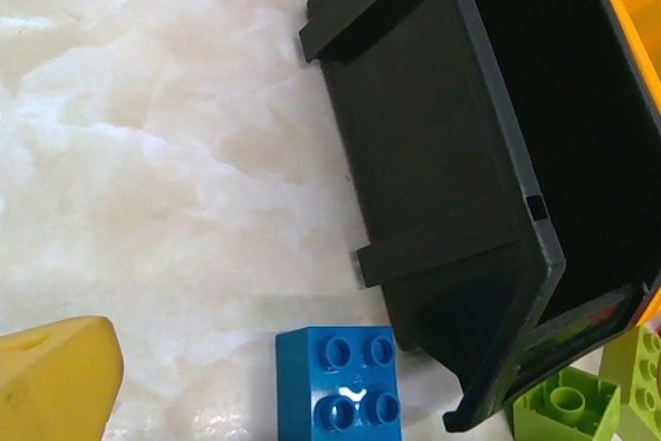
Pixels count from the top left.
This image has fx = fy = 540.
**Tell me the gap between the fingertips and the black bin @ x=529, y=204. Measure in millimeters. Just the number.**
64

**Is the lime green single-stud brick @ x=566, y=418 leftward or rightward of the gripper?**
right

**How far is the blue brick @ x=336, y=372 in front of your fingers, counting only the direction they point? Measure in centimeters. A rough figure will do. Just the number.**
4

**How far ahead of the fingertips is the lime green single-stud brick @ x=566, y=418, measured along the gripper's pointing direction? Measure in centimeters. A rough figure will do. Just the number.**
7

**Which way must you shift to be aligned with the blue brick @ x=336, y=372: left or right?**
left

